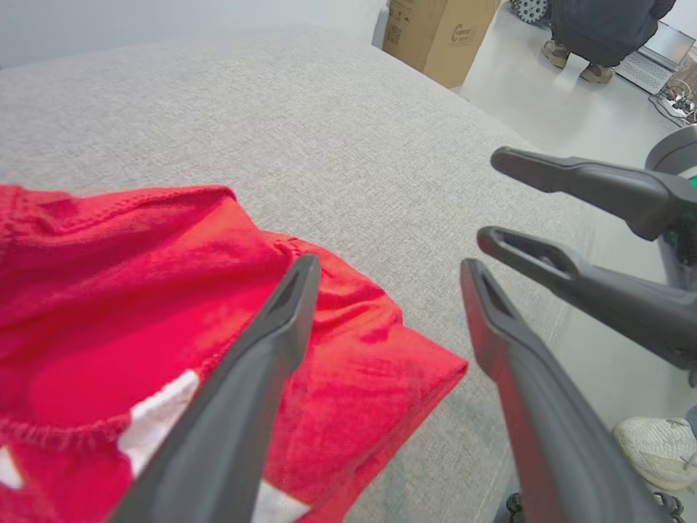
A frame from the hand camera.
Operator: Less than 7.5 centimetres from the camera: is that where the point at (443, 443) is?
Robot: No
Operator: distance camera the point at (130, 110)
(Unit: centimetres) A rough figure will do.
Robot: The camera is 26 centimetres from the point at (130, 110).
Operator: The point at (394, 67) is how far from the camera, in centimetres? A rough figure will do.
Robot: Depth: 44 centimetres.
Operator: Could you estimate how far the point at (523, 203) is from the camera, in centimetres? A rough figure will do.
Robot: Close to 32 centimetres.
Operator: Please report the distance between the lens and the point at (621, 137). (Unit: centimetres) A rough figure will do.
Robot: 133 centimetres.
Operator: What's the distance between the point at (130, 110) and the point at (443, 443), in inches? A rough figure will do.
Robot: About 12 inches.
